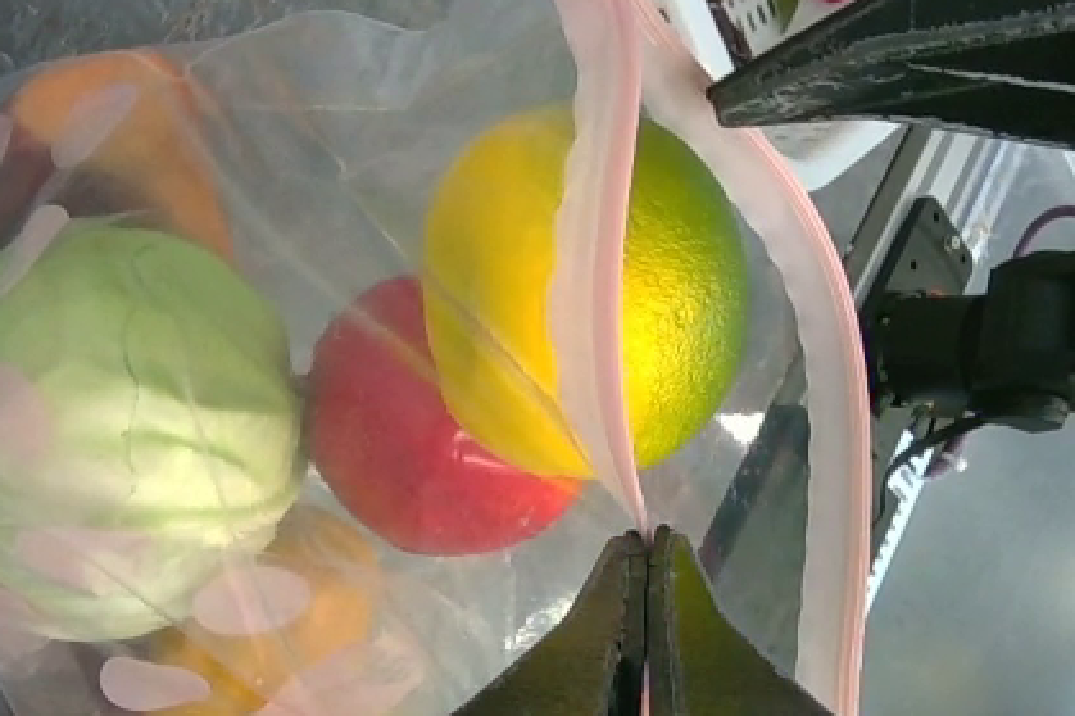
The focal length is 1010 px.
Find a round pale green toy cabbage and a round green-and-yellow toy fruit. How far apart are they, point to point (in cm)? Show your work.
Round pale green toy cabbage: at (106, 424), depth ~ 21.0 cm
Round green-and-yellow toy fruit: at (686, 296), depth ~ 18.1 cm
Offset in the image plane ~ 12.3 cm
Depth offset = 21.0 - 18.1 = 2.9 cm
Total distance = sqrt(offset in the image plane**2 + depth offset**2) = sqrt(12.3**2 + 2.9**2) = 12.6 cm
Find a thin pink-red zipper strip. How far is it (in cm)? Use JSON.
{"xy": [593, 193], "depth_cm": 15.9}
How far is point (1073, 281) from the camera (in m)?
0.493
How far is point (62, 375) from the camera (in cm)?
20.7
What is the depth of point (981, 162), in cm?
68.1
